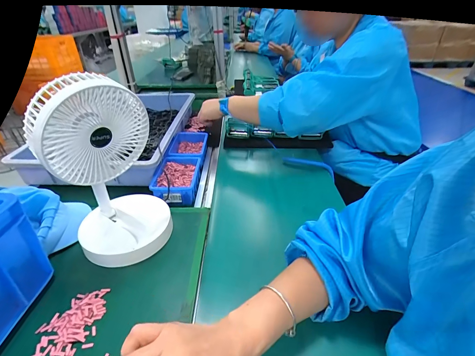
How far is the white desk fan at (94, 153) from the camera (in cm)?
41.5
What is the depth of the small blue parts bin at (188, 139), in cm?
75.5
